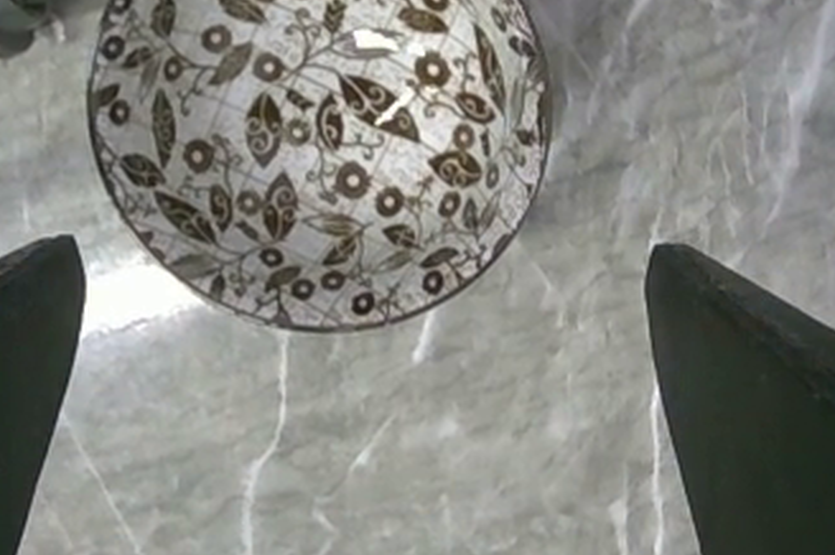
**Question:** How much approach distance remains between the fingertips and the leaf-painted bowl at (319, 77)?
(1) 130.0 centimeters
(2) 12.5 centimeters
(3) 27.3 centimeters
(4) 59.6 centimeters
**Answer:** 2

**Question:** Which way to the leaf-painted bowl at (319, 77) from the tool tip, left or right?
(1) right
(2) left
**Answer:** 2

